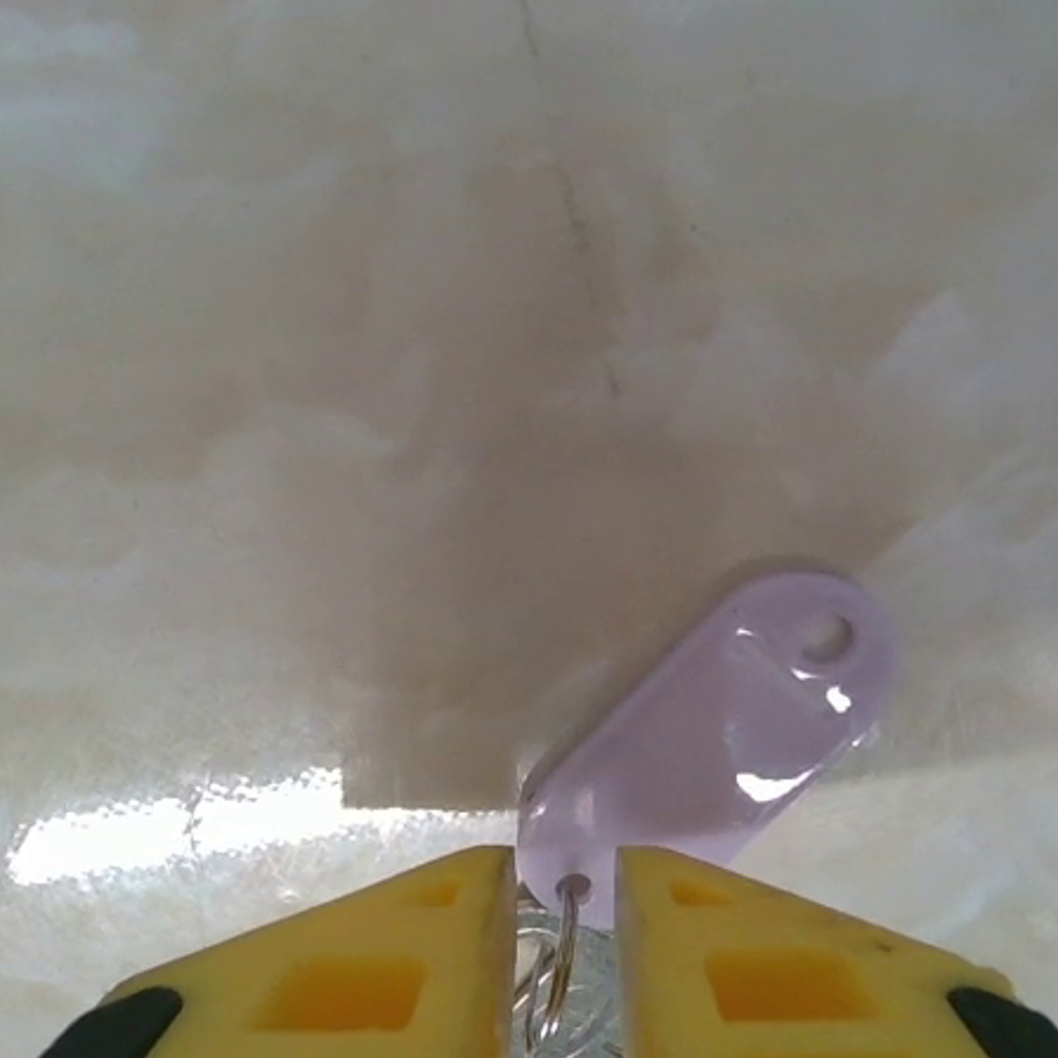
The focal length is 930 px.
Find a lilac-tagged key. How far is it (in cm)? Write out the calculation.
Pixel: (780, 681)
Edges: (538, 900), (871, 599)
Span in pixels = √((871 − 538)² + (900 − 599)²) = 449 px
Physical span ≈ 5.1 cm
Distance = focal length × physical span ÷ span in pixels = 930 × 5.1 ÷ 449 = 10.6 cm
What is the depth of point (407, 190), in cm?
8.4
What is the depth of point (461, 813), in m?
0.104
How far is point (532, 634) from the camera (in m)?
0.098
